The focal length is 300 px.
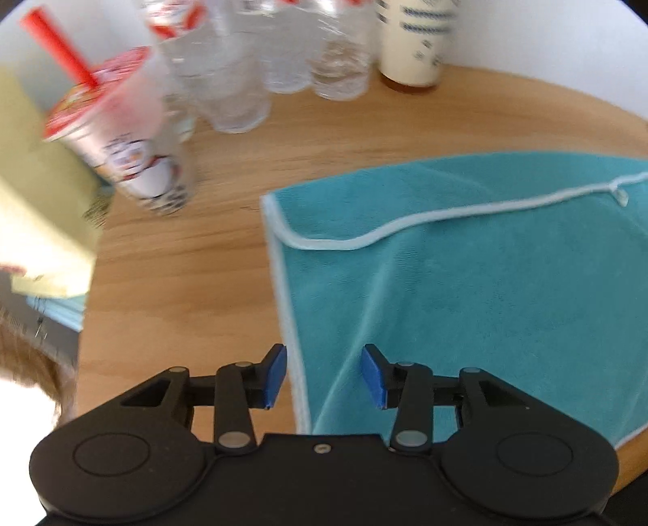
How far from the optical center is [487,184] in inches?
9.33

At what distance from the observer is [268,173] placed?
25.7 centimetres

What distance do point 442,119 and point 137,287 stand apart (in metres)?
0.339

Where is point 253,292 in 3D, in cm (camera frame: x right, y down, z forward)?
(-5.5, 1.6, 21.8)

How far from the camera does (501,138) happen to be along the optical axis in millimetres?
259

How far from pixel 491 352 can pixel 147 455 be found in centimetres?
21.0

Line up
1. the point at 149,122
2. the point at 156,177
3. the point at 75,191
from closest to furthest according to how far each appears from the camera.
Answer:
the point at 149,122 → the point at 156,177 → the point at 75,191

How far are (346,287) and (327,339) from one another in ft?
0.127

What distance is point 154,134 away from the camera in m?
0.170

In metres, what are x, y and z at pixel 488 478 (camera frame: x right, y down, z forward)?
(0.031, 0.040, 0.042)

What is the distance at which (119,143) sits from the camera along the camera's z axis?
0.153 metres

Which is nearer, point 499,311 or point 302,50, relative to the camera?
point 499,311

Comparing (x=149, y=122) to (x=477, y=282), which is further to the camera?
(x=477, y=282)

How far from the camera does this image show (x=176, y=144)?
0.647 ft

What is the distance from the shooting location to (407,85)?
0.278m

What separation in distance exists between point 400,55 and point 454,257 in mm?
210

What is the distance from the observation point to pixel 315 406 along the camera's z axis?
18.5 cm

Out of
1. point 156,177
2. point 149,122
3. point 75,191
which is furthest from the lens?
point 75,191

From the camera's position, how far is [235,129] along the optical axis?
27.2 cm

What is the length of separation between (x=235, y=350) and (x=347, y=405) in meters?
0.086

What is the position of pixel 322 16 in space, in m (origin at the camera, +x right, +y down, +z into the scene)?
(-0.005, -0.216, 0.188)

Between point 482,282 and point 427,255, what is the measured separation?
4.8 cm

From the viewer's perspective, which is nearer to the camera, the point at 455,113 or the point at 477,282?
the point at 477,282
